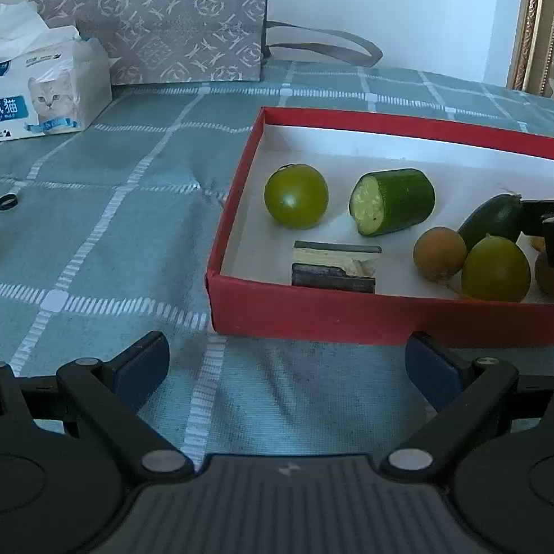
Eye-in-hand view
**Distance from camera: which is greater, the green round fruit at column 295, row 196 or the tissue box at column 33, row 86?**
I'd go with the tissue box.

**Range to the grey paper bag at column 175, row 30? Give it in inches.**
Looks like 16.4 in.

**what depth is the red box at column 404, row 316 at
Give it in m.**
The depth is 0.158 m.

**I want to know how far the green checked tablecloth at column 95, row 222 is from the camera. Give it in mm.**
Approximately 236 mm.

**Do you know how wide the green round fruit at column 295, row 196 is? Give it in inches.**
Just about 1.4 in.

